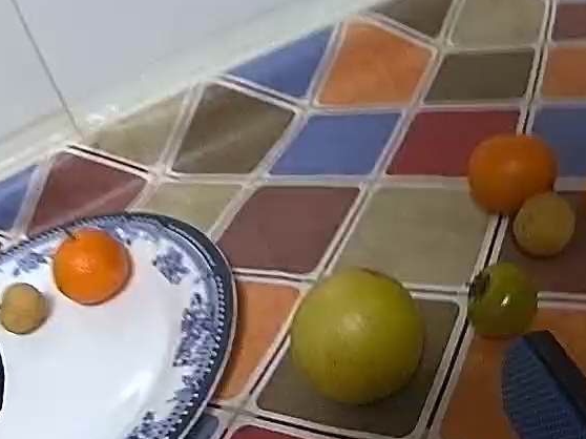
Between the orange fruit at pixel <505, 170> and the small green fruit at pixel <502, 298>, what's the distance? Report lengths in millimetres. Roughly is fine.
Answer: 71 mm.
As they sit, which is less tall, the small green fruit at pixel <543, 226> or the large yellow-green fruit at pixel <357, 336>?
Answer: The small green fruit.
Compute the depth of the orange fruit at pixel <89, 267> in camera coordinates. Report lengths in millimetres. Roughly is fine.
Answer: 323 mm.
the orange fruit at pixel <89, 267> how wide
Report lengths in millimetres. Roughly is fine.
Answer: 40 mm.
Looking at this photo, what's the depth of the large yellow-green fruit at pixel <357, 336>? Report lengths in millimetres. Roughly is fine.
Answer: 214 mm.
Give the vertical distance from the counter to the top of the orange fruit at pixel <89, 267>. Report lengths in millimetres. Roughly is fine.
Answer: 34 mm.
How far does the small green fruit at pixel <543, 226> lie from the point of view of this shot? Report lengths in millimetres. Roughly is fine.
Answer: 249 mm.
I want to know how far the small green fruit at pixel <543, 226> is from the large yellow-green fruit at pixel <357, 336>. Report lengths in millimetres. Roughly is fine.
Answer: 98 mm.
